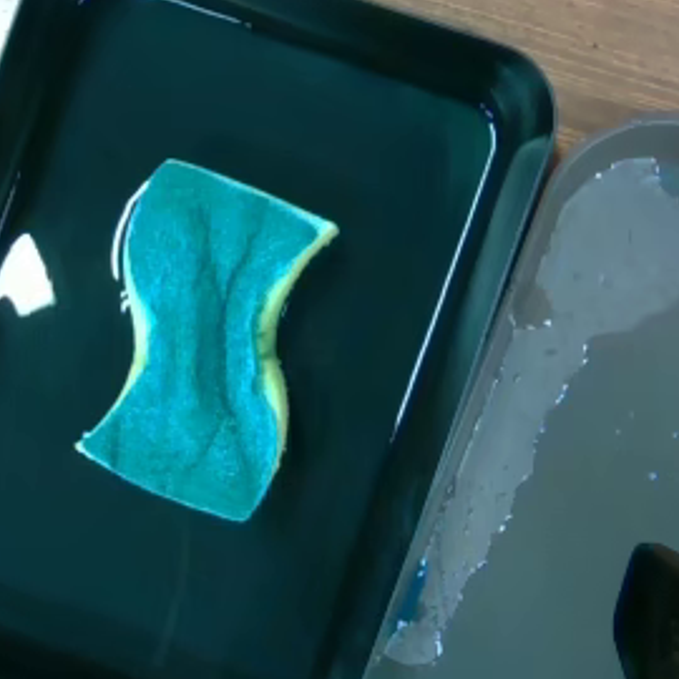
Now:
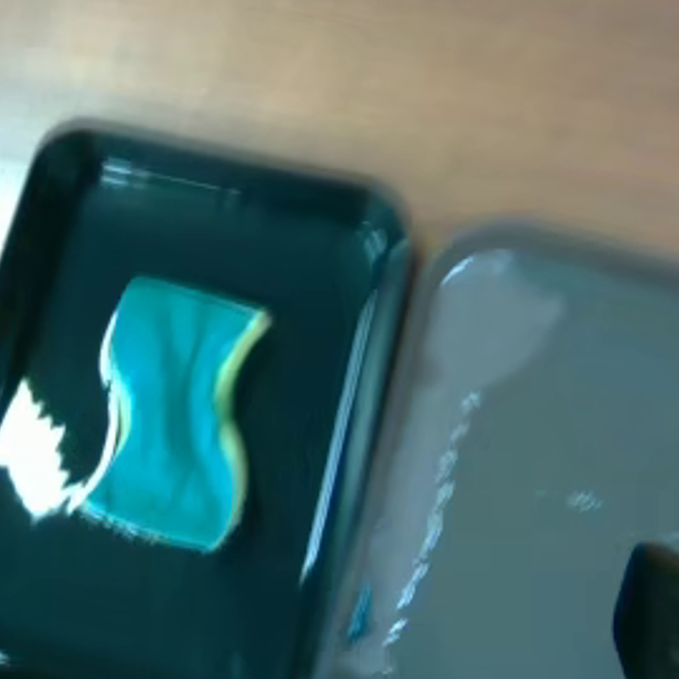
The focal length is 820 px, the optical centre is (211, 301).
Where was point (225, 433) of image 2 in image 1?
[267, 377]
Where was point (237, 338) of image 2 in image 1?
[294, 256]
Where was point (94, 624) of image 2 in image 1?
[86, 583]
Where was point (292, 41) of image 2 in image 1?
out of view
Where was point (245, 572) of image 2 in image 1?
[276, 537]
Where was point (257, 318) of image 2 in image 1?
[323, 232]
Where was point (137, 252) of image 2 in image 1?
[167, 113]
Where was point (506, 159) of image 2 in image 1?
out of view
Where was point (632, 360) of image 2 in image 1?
out of view
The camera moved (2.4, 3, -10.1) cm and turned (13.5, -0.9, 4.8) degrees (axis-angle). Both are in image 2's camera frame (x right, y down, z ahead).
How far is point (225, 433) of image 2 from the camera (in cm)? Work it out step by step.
In image 1: (267, 377)
Lens distortion: small
Corrected for the turn = (267, 377) rotated by (-13.5, 0.9, -4.8) degrees = (298, 574)
Disparity in y = 574 − 433 = 141 px
Pixels from centre = 574 − 301 = 273 px
Depth = (focal length × move down − pixels from centre × move ahead) / disparity = (820 × 3 − 273 × (-10.1)) / 141 = (2460 − (-2757.3)) / 141 = 5217.3 / 141 = 37.0 cm
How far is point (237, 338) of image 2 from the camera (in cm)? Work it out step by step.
In image 1: (294, 256)
Lens distortion: small
Corrected for the turn = (294, 256) rotated by (-13.5, 0.9, -4.8) degrees = (312, 443)
Disparity in y = 443 − 338 = 105 px
Pixels from centre = 443 − 301 = 142 px
Depth = (focal length × move down − pixels from centre × move ahead) / disparity = (820 × 3 − 142 × (-10.1)) / 105 = (2460 − (-1434.2)) / 105 = 3894.2 / 105 = 37.1 cm
